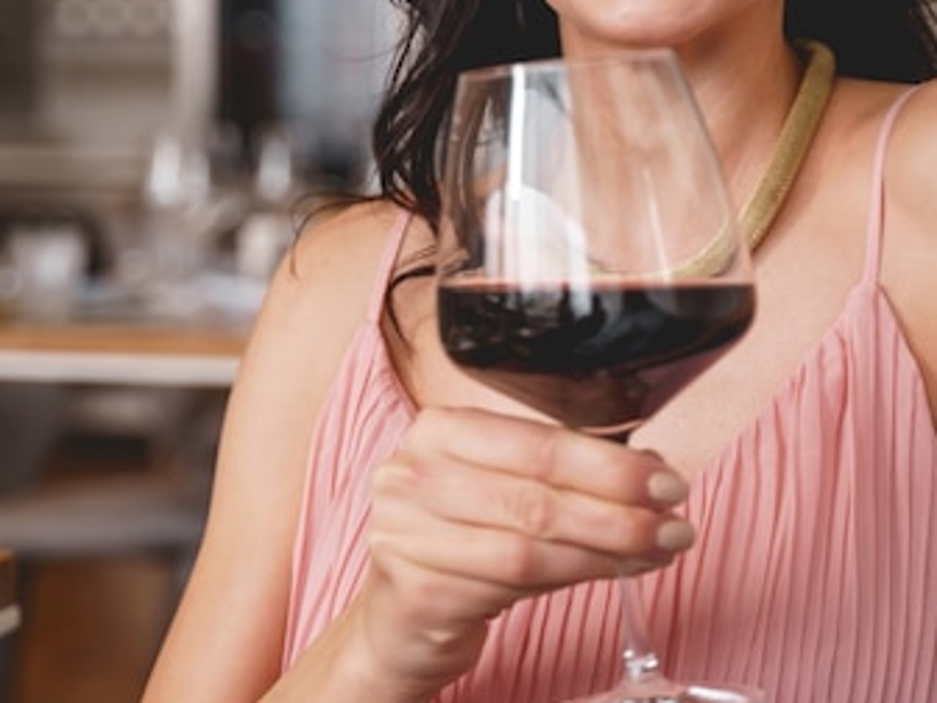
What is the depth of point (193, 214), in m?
4.109
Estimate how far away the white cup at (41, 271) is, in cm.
385.4
